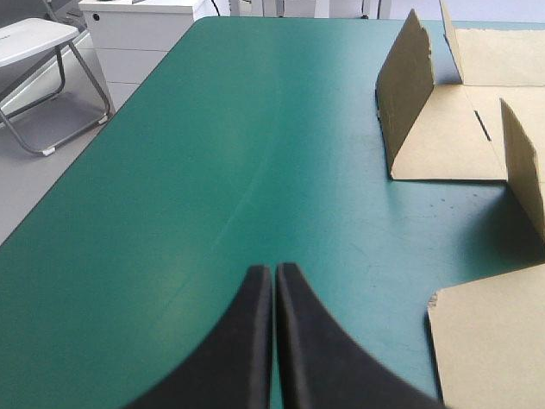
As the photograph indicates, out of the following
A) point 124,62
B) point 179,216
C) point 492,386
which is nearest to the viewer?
point 492,386

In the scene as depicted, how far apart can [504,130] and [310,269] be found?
0.223 meters

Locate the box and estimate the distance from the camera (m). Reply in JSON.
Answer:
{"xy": [445, 126], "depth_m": 0.465}

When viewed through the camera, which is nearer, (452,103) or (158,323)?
(158,323)

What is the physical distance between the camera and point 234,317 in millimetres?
89

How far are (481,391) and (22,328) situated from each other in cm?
30.6

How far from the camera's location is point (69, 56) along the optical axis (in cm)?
239.3

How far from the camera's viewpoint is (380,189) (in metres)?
0.396

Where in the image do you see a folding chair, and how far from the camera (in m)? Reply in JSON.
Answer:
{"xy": [32, 41], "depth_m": 1.647}

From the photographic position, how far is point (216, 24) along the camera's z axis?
0.705 meters

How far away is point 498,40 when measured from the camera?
0.614 meters

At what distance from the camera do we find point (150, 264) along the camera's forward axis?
0.344 meters

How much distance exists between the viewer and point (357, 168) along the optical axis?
0.420 metres

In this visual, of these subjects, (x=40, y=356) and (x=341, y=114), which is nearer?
(x=40, y=356)

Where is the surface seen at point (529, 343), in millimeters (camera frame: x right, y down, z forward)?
(166, 90, 284)

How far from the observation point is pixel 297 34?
664mm

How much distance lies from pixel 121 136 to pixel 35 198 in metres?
1.284

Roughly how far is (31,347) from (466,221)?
0.344 meters

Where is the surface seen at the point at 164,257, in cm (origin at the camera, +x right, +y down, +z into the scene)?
(-8.8, 4.3, 34.9)
